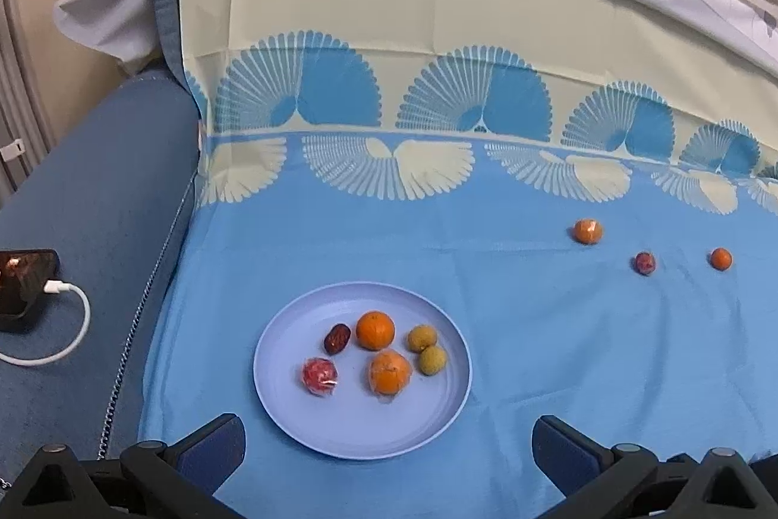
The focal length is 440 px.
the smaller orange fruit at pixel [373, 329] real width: 1.5 inches
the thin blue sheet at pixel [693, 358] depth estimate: 17.2 inches
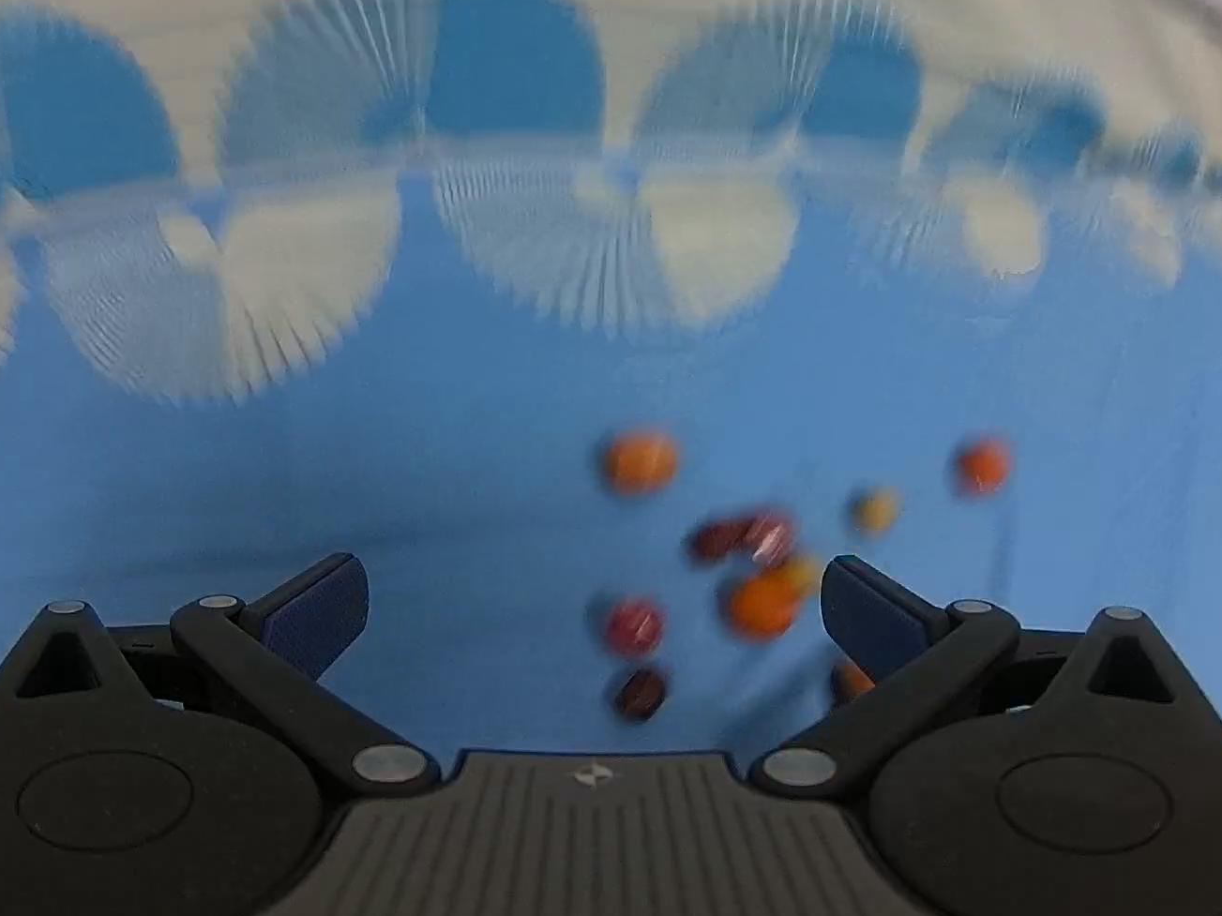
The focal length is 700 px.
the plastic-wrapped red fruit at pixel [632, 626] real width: 1.3 inches
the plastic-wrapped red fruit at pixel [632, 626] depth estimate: 14.3 inches
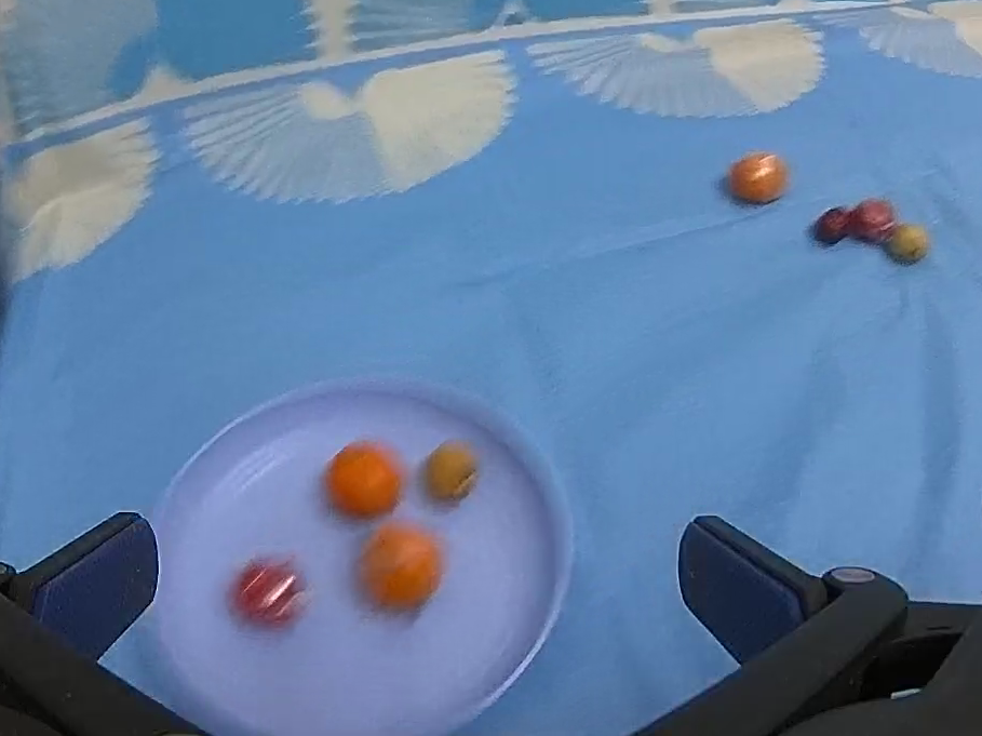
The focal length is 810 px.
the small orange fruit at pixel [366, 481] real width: 1.5 inches
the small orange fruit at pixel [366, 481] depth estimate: 15.1 inches
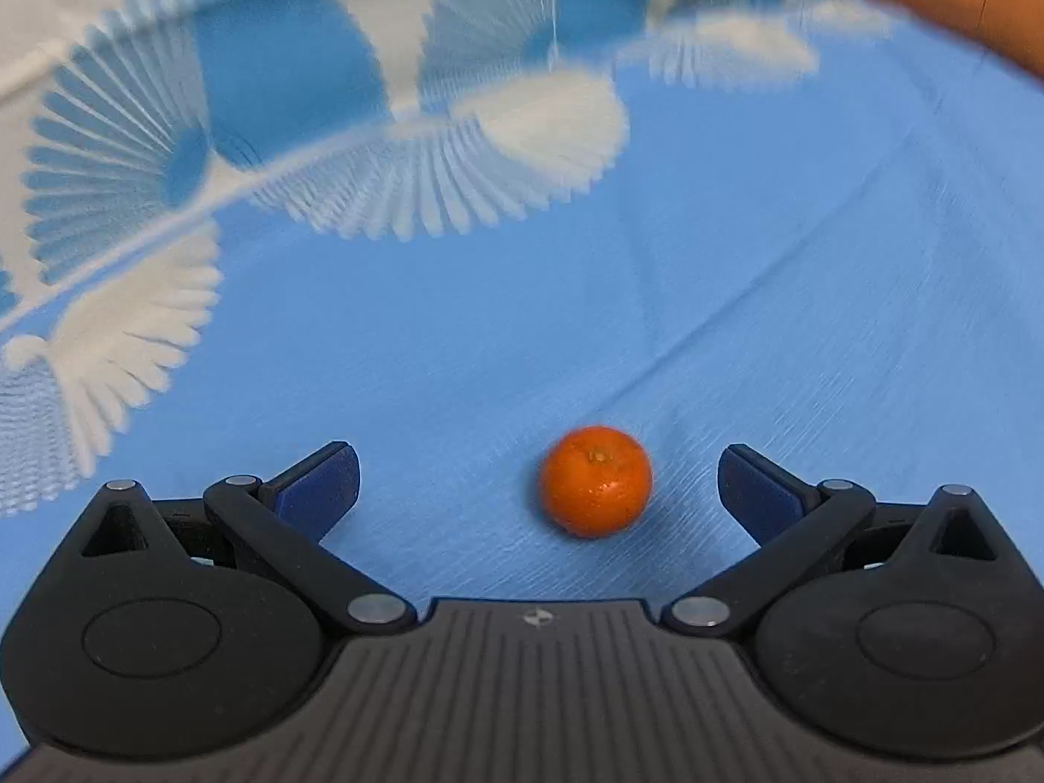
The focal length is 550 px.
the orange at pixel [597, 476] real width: 1.4 inches
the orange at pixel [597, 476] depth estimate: 6.4 inches
